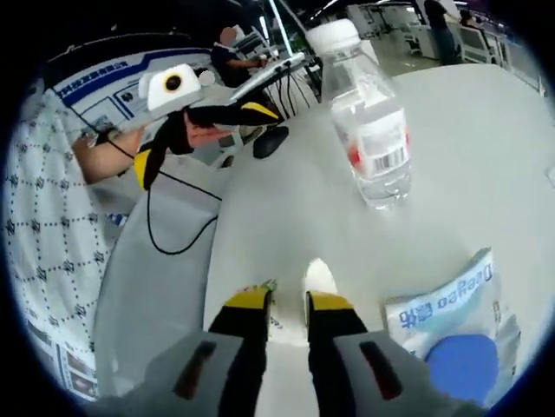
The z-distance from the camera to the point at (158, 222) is 27.0 cm.
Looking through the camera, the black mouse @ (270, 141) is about 37.8 cm away.
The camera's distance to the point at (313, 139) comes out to 32.6 cm.
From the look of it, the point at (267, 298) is 9.9 cm from the camera.
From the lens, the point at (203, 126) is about 22.5 cm away.
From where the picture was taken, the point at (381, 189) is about 14.6 cm away.
